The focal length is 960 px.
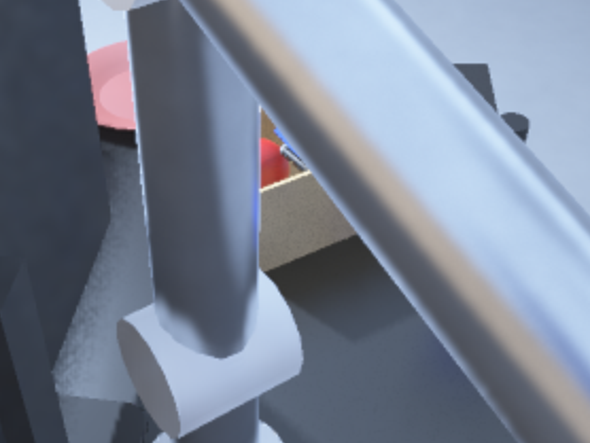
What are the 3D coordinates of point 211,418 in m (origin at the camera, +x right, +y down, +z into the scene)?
(-0.063, 0.148, 0.715)

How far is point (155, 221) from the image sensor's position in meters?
0.61

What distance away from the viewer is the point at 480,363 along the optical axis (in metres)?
0.36

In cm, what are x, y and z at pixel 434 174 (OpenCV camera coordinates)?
(5.3, -1.8, 36.9)

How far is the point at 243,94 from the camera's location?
1.798ft

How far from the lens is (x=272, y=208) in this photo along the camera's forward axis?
40.47 inches

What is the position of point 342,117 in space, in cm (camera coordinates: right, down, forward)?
(1.9, -4.2, 39.0)

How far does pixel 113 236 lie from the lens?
1124 millimetres

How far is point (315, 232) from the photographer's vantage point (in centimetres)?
109.1

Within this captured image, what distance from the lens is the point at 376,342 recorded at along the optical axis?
1009 mm

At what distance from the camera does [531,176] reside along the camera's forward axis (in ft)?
1.21

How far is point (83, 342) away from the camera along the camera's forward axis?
3.282 ft
